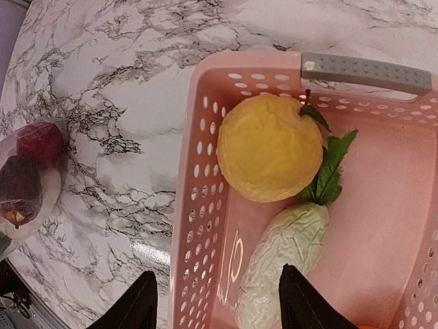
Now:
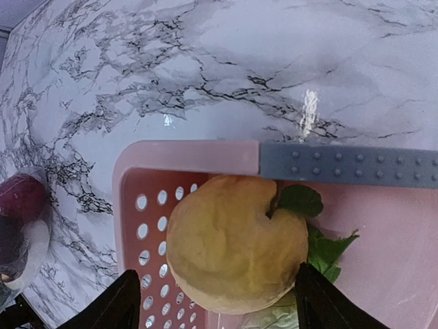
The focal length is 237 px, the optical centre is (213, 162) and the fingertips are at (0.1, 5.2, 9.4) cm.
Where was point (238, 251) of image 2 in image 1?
[283, 127]
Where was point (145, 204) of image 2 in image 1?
[206, 105]
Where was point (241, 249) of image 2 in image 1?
[285, 127]
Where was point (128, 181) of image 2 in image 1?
[202, 82]
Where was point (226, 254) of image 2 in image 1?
[275, 128]
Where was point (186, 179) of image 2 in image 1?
[227, 103]
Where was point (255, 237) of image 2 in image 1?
[294, 121]
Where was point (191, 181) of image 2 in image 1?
[231, 106]
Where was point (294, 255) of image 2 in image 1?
[318, 142]
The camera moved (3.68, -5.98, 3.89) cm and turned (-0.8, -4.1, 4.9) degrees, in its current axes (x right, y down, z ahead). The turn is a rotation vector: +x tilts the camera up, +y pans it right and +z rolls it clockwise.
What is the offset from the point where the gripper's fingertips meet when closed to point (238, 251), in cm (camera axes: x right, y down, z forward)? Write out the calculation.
Match in image 1: (283, 127)
Lens distortion: small
With the camera's turn undone = (283, 127) rotated by (0.8, 4.1, -4.9) degrees = (299, 116)
Parallax in y = 116 - 251 = -135 px
Pixels from centre = 116 - 162 = -46 px
Depth = (focal length × move down - pixels from centre × move ahead) / parallax = (237 × (-5.98) - (-46) × 3.89) / (-135) = (-1417.26 - (-178.94)) / (-135) = -1238.32 / (-135) = 9.2 cm
Right of the camera ≈ 1.0 cm
Down from the camera ≈ 3.6 cm
Offset = (right, down, depth) - fingertips = (1.0, 3.6, 9.2) - (0.1, 5.2, 9.4) = (0.9, -1.6, -0.2) cm
Between the fingers? maybe
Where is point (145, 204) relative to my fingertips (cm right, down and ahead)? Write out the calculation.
Match in image 1: (206, 105)
Lens distortion: small
With the camera's turn undone = (206, 105) rotated by (0.8, 4.1, -4.9) degrees = (218, 102)
Parallax in y = 102 - 204 = -102 px
Pixels from centre = 102 - 162 = -60 px
Depth = (focal length × move down - pixels from centre × move ahead) / parallax = (237 × (-5.98) - (-60) × 3.89) / (-102) = (-1417.26 - (-233.4)) / (-102) = -1183.86 / (-102) = 11.6 cm
Right of the camera ≈ -3.5 cm
Down from the camera ≈ 2.2 cm
Offset = (right, down, depth) - fingertips = (-3.5, 2.2, 11.6) - (0.1, 5.2, 9.4) = (-3.6, -3.0, 2.2) cm
Between the fingers? no
